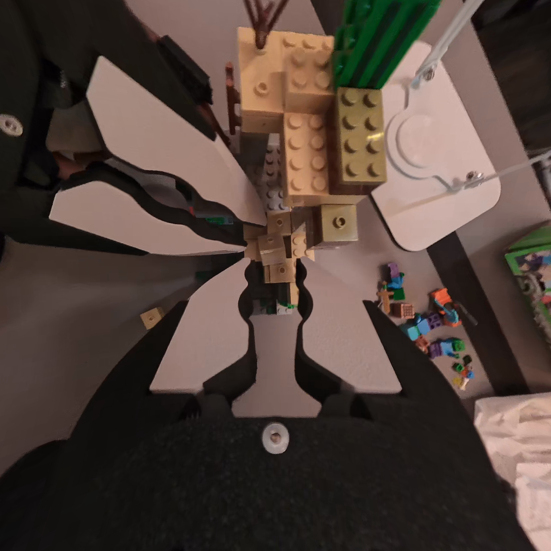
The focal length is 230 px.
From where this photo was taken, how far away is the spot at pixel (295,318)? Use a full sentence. The spot at pixel (295,318) is at a depth of 0.255 m.
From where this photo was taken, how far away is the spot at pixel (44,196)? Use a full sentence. The spot at pixel (44,196) is at a depth of 0.092 m.
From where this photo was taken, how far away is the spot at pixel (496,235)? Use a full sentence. The spot at pixel (496,235) is at a depth of 0.298 m.
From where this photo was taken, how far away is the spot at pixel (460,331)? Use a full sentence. The spot at pixel (460,331) is at a depth of 0.285 m.
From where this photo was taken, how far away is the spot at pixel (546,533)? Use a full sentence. The spot at pixel (546,533) is at a depth of 0.251 m.
